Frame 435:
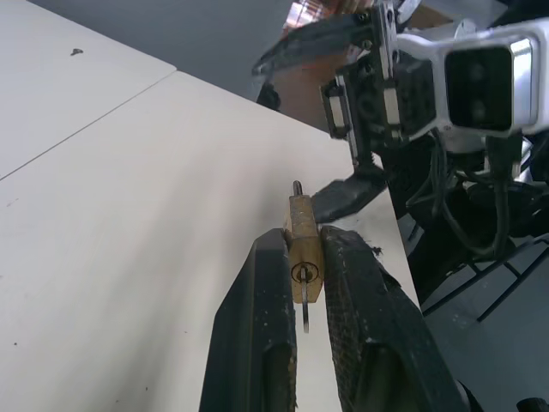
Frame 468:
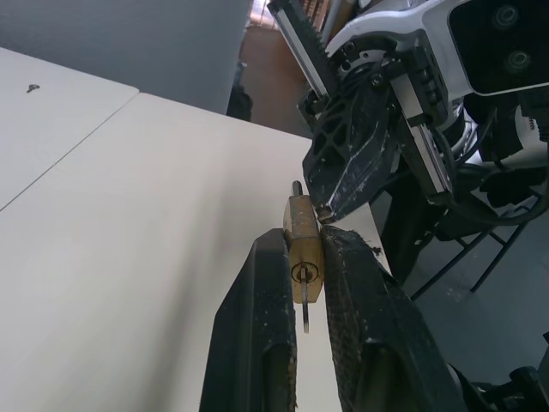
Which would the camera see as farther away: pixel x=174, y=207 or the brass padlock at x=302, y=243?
Pixel x=174, y=207.
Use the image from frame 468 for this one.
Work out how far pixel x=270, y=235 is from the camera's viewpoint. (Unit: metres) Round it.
Approximately 0.09 meters.
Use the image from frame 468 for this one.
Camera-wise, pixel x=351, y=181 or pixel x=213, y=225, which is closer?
Pixel x=351, y=181.
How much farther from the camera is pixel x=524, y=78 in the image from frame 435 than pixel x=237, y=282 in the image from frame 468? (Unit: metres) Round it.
0.07 meters.
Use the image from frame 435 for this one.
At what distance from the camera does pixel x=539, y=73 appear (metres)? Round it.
Approximately 0.14 meters.
